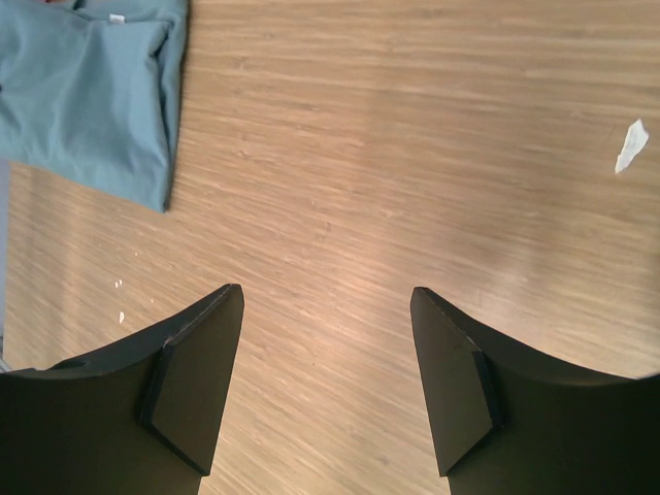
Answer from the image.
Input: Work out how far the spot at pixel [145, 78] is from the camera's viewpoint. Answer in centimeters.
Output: 40.9 cm
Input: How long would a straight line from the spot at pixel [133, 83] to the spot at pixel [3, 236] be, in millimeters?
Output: 460 mm
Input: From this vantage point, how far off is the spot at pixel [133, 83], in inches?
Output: 16.7 in
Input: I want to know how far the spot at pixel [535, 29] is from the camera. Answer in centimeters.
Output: 24.4 cm
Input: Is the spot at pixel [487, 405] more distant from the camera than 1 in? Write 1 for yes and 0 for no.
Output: 1
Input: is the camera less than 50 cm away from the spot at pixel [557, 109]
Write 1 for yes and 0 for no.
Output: 1
